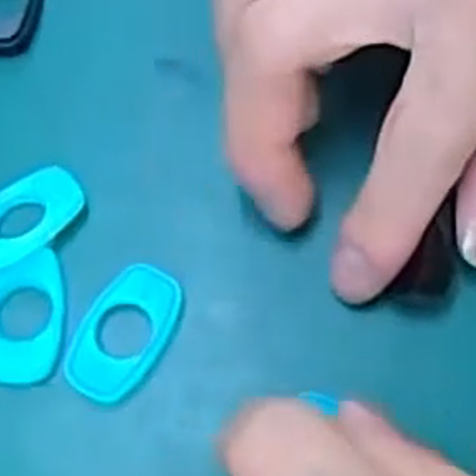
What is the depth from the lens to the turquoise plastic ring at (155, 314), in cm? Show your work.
Opposite edges: (166, 273), (83, 398)
True size parallel to the image plane ≈ 3.5 cm
Size in the image = √((166 − 83)² + (398 − 273)²) = 150 px
Focal length ≈ 1070 px
Distance = focal length × true size / size in the image = 1070 × 3.5 / 150 = 25.0 cm
